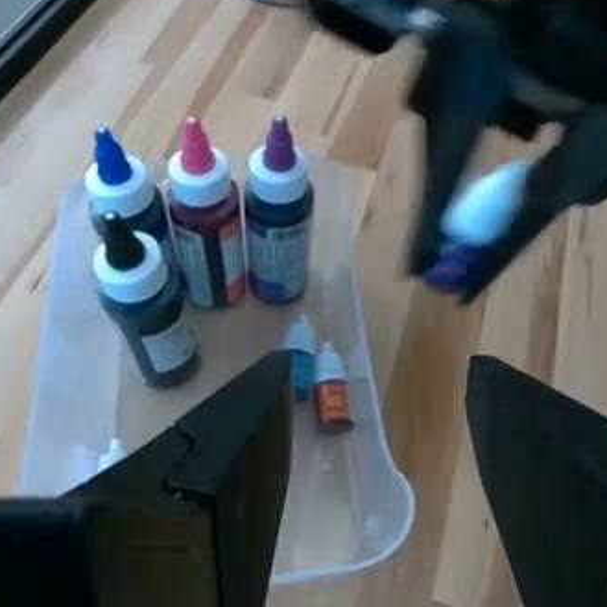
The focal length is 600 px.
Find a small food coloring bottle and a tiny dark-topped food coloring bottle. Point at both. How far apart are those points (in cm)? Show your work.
Small food coloring bottle: at (205, 192), depth: about 27.4 cm
Tiny dark-topped food coloring bottle: at (142, 299), depth: about 25.0 cm
Difference across the image: about 5.3 cm
Depth difference = 27.4 - 25.0 = 2.4 cm
Total distance = sqrt(difference across the image^2 + depth difference^2) = sqrt(5.3^2 + 2.4^2) = 5.8 cm
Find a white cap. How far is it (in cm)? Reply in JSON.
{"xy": [484, 209], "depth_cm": 19.7}
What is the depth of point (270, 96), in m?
0.458
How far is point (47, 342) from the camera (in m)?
0.328
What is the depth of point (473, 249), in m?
0.198
